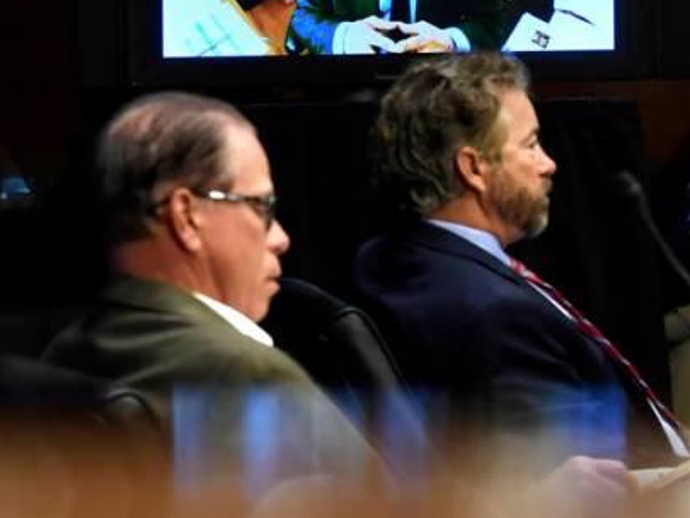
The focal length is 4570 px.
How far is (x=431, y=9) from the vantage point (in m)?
10.2

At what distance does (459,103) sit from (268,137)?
2.91 metres

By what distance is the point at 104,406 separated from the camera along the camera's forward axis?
360 cm

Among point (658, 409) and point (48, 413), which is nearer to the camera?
point (48, 413)

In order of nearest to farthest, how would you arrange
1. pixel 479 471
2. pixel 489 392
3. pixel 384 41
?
pixel 479 471 < pixel 489 392 < pixel 384 41

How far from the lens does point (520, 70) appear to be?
6.80 meters

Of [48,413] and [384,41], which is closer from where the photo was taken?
[48,413]

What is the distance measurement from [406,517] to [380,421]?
3.92 meters

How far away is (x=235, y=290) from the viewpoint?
4.90 meters

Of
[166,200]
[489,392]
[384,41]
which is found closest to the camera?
[166,200]

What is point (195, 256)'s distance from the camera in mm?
4879

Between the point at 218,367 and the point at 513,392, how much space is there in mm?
1463

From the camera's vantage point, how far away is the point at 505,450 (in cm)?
110

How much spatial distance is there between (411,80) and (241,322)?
1860mm

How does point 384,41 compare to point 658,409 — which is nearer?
point 658,409

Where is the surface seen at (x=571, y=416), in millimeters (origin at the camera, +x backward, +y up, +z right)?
(-5815, -200, 288)

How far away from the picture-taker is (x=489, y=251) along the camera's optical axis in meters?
6.28

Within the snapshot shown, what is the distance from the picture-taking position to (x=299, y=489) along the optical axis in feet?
2.43

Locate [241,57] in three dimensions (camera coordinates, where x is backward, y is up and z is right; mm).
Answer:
(-10098, 446, -230)

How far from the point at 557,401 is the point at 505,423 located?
0.07 metres

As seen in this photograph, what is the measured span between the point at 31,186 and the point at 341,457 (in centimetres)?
1014

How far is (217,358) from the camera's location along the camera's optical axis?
14.6ft

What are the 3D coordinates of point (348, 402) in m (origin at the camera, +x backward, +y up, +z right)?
(-4.75, -0.15, 0.00)
